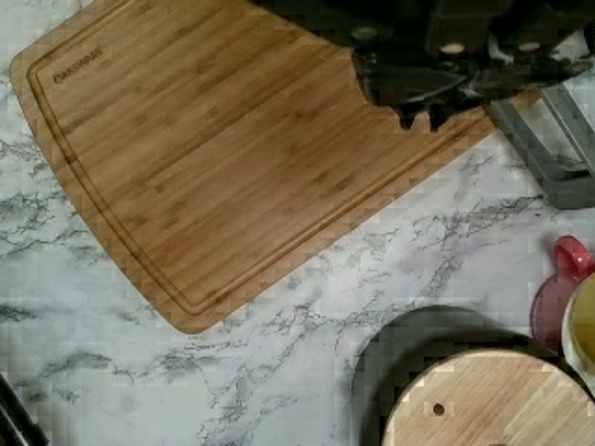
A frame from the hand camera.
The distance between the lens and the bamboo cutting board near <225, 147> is 50.9 centimetres.
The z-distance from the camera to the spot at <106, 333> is 52.2 centimetres.
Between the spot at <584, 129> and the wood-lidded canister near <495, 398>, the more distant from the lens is the spot at <584, 129>.
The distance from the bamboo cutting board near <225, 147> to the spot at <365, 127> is 12.4 centimetres.
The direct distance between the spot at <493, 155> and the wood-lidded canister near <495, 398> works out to 23.9 centimetres.
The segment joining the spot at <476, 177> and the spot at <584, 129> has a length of 10.3 centimetres.
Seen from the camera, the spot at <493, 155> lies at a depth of 51.2 centimetres.
